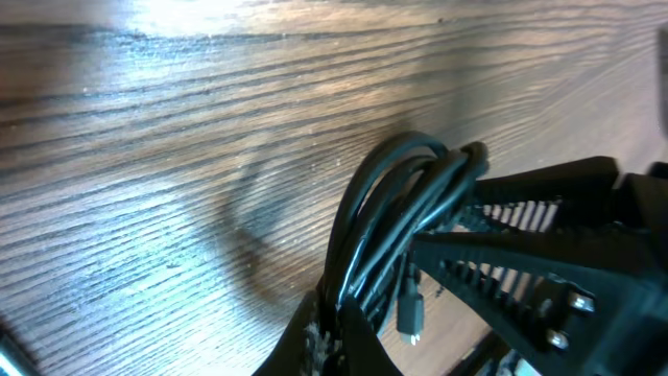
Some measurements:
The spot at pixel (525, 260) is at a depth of 12.1 centimetres.
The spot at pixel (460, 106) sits 18.7 centimetres from the camera.
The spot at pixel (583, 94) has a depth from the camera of 29.5 centimetres.
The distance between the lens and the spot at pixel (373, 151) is 15.1 centimetres.
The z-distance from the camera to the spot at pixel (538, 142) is 27.2 centimetres.
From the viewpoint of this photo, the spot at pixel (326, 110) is 13.2 centimetres away.
